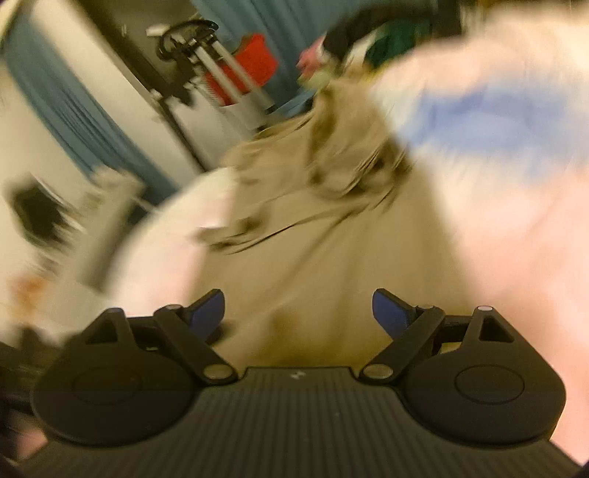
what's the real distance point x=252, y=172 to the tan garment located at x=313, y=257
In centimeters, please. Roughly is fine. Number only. 17
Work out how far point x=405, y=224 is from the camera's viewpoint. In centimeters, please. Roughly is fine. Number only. 21
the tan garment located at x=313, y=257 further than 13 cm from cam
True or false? true
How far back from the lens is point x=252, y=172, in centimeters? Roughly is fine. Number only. 36
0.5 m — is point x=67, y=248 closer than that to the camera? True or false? false
